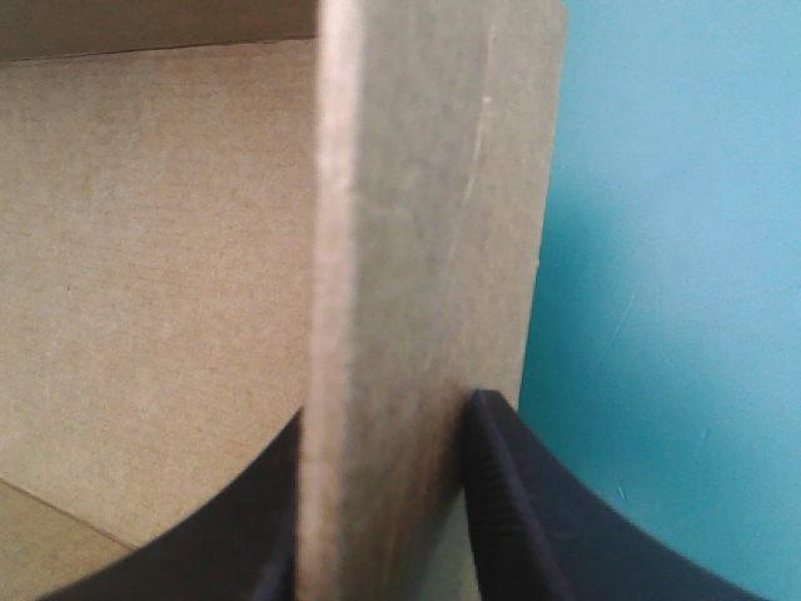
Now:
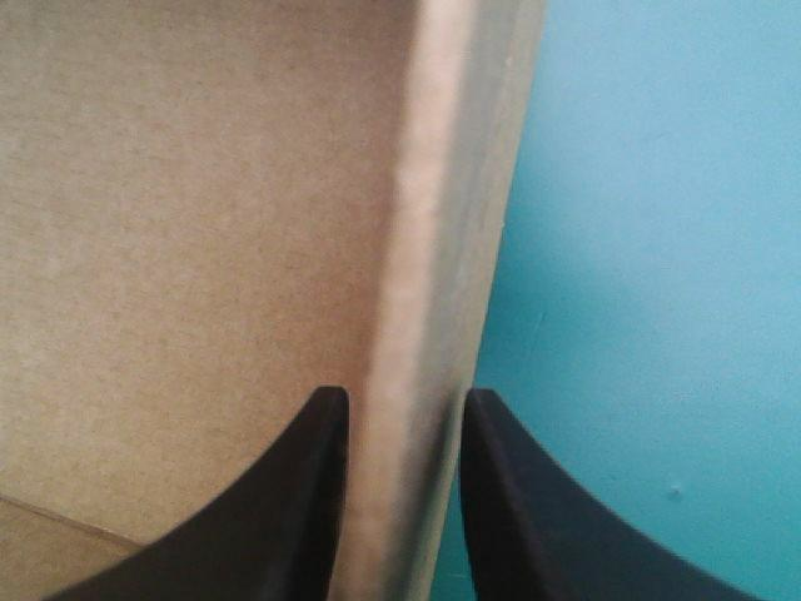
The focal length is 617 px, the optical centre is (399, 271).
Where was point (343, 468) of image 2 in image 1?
on the gripper
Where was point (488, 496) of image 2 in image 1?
on the gripper
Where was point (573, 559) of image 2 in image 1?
on the gripper
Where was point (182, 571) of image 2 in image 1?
on the gripper
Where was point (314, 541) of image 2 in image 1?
on the gripper
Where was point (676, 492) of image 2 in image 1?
out of view
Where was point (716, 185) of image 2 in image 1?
out of view
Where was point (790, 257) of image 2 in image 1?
out of view
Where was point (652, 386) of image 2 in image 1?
out of view
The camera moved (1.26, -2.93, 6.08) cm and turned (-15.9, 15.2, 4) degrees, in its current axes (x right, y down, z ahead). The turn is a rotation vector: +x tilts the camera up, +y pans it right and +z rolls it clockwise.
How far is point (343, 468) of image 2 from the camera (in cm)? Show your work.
Match in image 1: it moves with the camera, so can't triangulate
Depth ≈ 10.9 cm
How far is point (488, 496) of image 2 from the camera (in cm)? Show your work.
Match in image 1: it moves with the camera, so can't triangulate
Depth ≈ 9.6 cm
